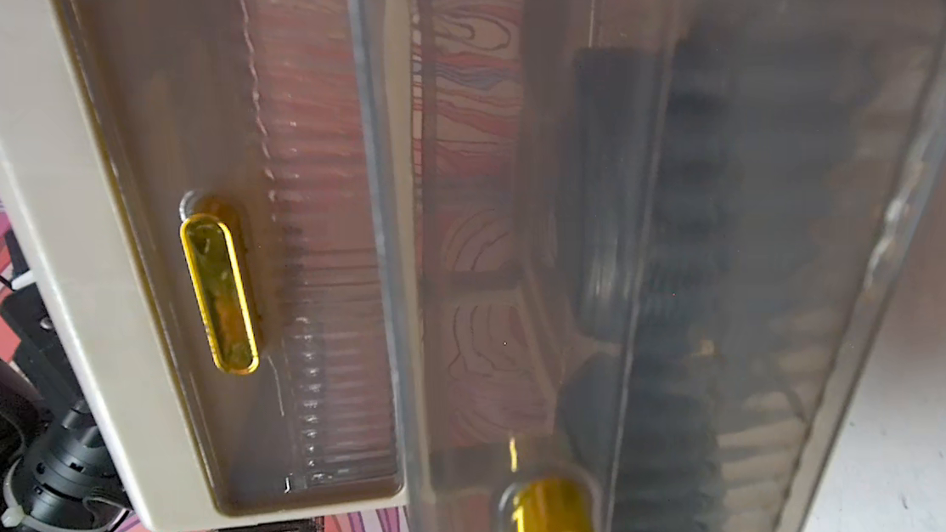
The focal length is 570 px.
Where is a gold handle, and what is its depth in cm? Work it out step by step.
Pixel: (213, 251)
Edges: (203, 200), (235, 374)
Apparent size = √((235 - 203)² + (374 - 200)²) = 177 px
Actual size ≈ 5.2 cm
Depth = focal length × actual size / apparent size = 570 × 5.2 / 177 = 16.7 cm
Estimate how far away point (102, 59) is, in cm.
12.9
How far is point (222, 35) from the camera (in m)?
0.134
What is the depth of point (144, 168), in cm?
14.4
